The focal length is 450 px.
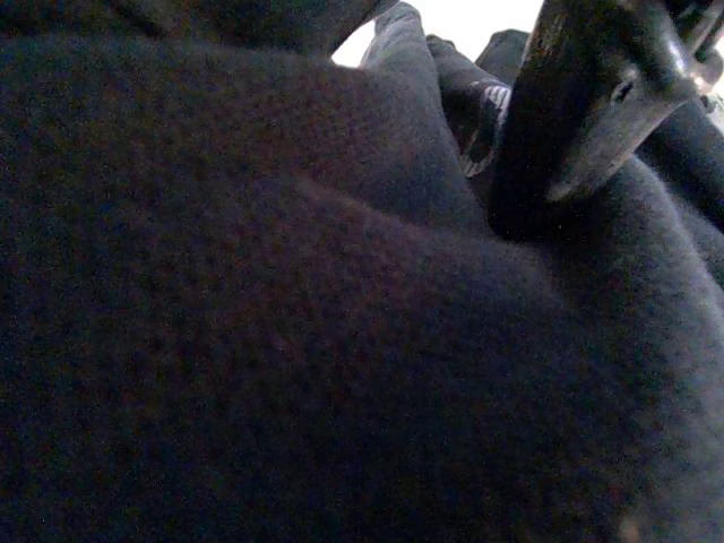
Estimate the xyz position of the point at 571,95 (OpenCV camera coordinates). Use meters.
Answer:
(0.027, -0.024, 0.059)

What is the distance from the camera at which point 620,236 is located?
0.202 ft

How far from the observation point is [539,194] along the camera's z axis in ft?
0.231

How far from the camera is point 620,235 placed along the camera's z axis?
0.203ft

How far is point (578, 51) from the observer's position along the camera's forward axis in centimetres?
5.7

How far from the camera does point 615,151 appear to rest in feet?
0.205

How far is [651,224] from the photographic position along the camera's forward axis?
6.2cm

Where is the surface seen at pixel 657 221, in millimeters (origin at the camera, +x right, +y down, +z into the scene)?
(41, -8, 63)

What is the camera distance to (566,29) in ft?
0.188

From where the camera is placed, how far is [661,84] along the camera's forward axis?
0.056m

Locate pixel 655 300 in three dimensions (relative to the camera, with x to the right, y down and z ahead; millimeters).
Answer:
(37, 3, 57)

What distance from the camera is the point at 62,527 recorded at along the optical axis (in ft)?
0.185
